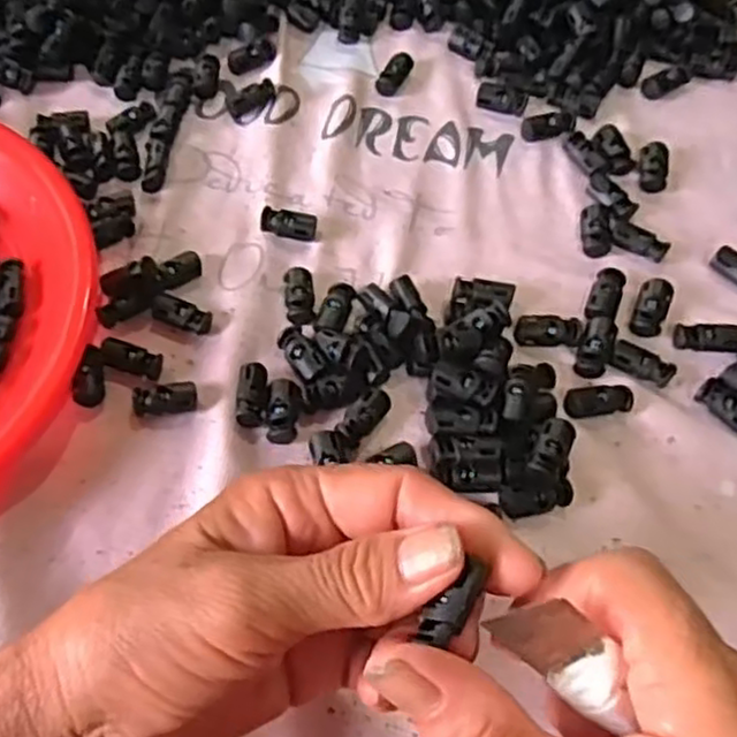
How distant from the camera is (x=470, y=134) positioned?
0.452 metres

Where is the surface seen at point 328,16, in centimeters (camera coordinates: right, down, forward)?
(-2.9, -20.1, 48.2)

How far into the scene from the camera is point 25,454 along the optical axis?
1.008 ft

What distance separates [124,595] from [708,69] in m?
0.449

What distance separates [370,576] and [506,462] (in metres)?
0.143

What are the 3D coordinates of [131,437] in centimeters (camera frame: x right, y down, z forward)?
(-10.3, 3.0, 32.4)

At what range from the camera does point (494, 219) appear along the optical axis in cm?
41.7

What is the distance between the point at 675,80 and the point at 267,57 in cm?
22.6

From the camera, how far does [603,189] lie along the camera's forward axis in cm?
43.0

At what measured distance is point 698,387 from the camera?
37.4 cm

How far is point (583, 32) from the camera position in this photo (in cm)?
47.8

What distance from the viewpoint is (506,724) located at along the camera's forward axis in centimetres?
18.7

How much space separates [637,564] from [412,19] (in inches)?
15.17

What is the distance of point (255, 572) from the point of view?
199mm

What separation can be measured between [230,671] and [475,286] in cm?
23.3

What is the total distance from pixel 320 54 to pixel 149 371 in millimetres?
234

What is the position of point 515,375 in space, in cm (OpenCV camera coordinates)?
(5.8, 0.5, 35.0)

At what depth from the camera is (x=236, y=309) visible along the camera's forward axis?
0.365 m
